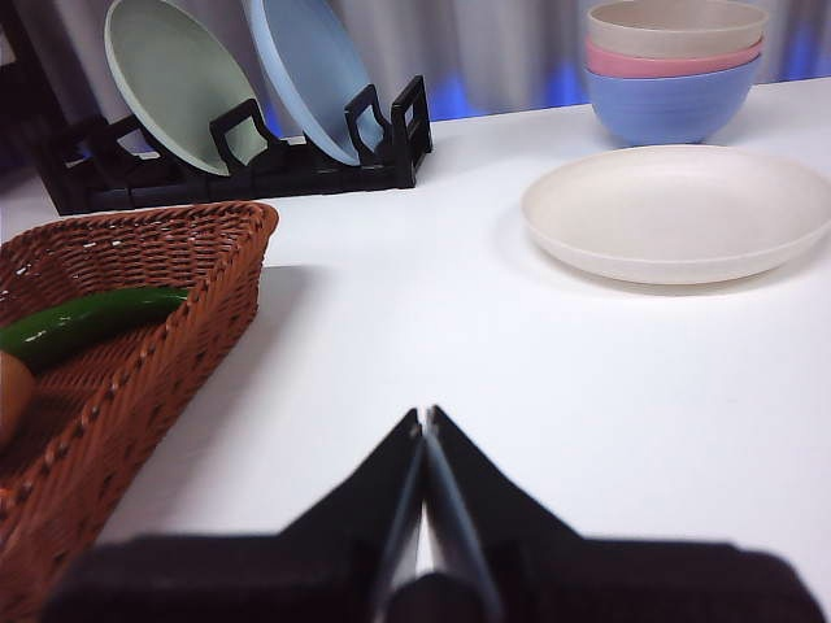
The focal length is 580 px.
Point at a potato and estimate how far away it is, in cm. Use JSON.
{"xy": [9, 396], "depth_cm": 27.4}
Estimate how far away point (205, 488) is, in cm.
27.4
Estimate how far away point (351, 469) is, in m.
0.27
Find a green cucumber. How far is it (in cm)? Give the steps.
Location: (85, 323)
Opposite edges: (84, 296), (103, 342)
Size in the image = √((103 - 84)² + (342 - 296)²) = 50 px
Real size ≈ 3.0 cm
Depth = focal length · real size / size in the image = 580 · 3.0 / 50 = 34.8 cm
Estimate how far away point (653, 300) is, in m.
0.35
